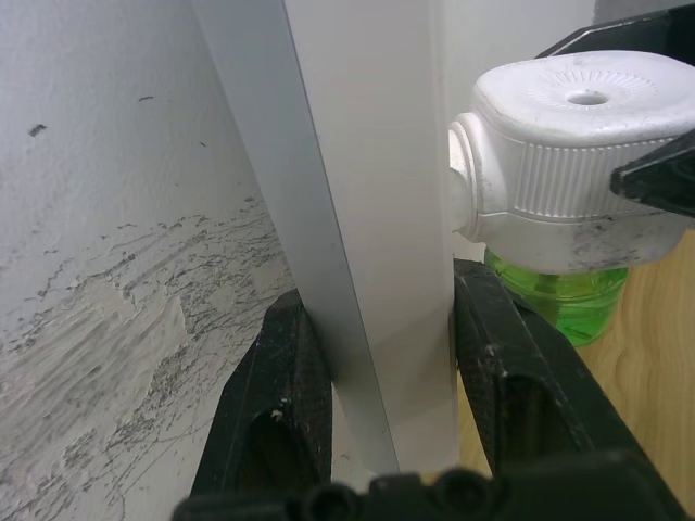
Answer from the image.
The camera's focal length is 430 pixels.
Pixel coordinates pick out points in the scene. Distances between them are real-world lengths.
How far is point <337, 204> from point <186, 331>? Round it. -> About 12 centimeters
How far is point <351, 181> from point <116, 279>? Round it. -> About 10 centimeters
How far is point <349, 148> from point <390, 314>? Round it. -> About 3 centimeters
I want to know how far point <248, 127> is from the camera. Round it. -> About 6 centimeters
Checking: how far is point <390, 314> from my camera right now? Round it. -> About 8 centimeters
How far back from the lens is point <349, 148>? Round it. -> About 6 centimeters
